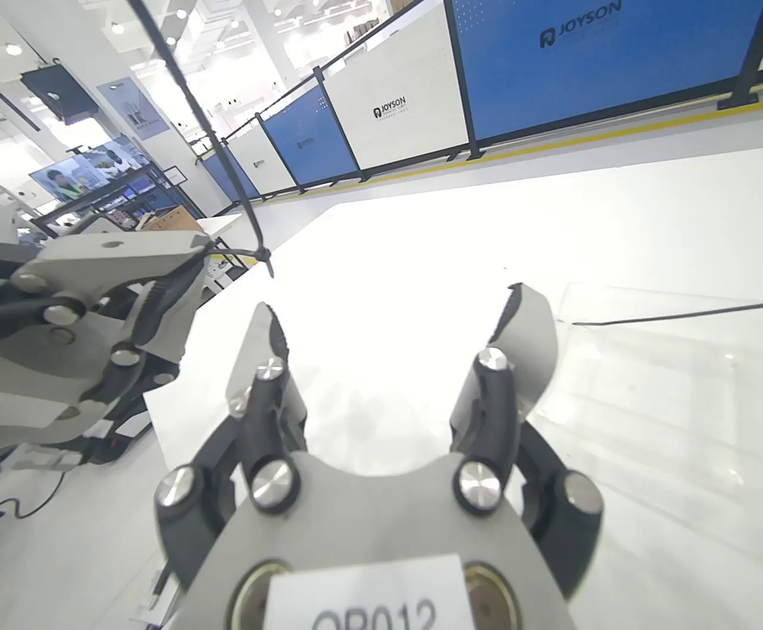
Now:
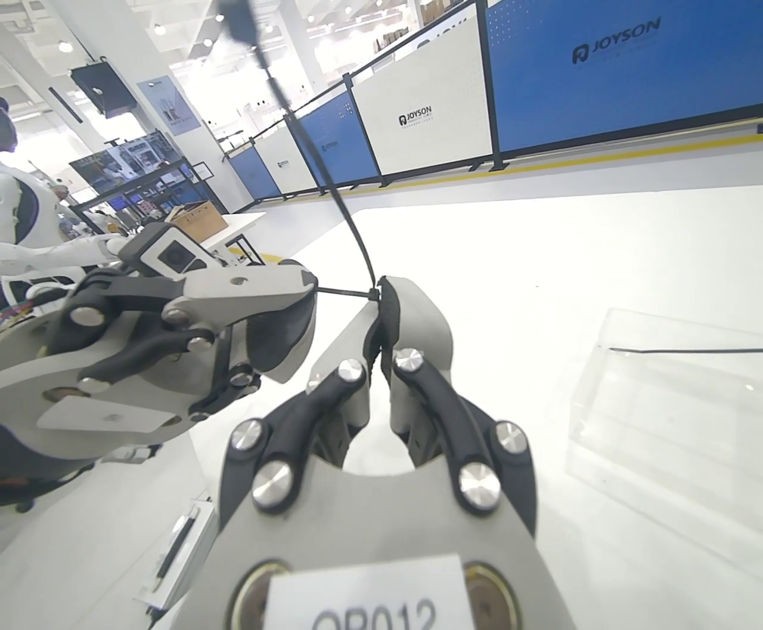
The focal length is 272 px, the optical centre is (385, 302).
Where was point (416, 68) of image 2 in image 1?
[387, 58]
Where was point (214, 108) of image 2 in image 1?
[183, 110]
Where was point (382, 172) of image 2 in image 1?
[361, 166]
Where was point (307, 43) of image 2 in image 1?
[276, 37]
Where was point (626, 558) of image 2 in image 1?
hidden
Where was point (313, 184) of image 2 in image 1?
[292, 182]
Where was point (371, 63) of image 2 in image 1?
[342, 55]
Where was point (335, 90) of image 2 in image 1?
[306, 84]
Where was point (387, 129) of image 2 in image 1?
[362, 123]
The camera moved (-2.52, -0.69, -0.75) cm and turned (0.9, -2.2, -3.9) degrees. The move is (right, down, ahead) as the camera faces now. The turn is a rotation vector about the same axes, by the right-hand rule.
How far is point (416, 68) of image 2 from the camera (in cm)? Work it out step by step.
In image 1: (387, 58)
Lens distortion: small
Without the rotation = (387, 58) rotated by (-0.9, 2.2, 3.9) degrees = (414, 66)
Disparity in x = 414 - 416 = -2 px, too small to triangulate
Depth ≈ 213.9 cm
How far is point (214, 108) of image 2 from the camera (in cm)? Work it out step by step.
In image 1: (183, 110)
Lens distortion: too large to triangulate
Depth ≈ 411.8 cm
